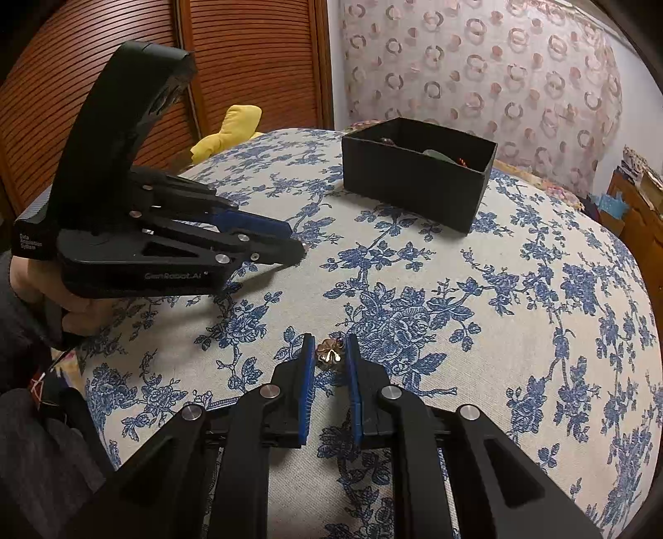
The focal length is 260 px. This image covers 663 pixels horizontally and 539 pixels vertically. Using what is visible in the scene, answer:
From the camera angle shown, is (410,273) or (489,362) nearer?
(489,362)

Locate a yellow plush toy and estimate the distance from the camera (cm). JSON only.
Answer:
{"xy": [232, 129], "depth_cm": 55.2}

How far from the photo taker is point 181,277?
9.7cm

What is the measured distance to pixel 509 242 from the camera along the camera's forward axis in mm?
182

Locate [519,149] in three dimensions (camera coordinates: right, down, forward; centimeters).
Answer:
(143.2, -98.8, 133.9)

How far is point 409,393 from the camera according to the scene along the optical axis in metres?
0.077

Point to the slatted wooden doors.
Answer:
(104,50)

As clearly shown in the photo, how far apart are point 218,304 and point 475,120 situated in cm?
211.7

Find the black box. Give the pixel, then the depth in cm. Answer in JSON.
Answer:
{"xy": [414, 187], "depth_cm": 19.3}

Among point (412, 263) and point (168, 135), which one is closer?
point (412, 263)

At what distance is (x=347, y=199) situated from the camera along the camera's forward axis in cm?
23.3

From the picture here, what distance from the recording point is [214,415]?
7.0 centimetres

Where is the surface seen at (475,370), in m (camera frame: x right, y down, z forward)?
(0.078, 0.048, 0.115)

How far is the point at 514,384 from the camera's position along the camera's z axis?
0.344ft

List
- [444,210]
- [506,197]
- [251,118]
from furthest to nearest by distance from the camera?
[251,118]
[506,197]
[444,210]

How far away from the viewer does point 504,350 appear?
12.0 centimetres

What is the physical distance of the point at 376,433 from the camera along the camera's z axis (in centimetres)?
6.6

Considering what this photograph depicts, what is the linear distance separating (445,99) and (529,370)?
2.107 m

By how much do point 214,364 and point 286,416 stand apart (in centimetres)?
7.7

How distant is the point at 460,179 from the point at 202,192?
7.40 inches
